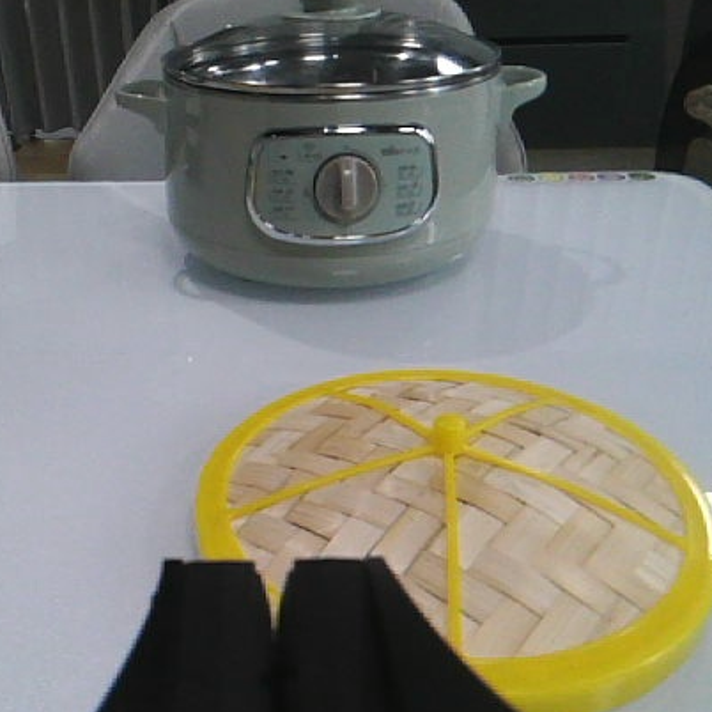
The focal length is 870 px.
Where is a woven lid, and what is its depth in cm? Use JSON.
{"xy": [541, 528], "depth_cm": 34.0}
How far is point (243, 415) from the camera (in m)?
0.47
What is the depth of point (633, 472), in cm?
38.1
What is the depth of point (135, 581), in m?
0.36
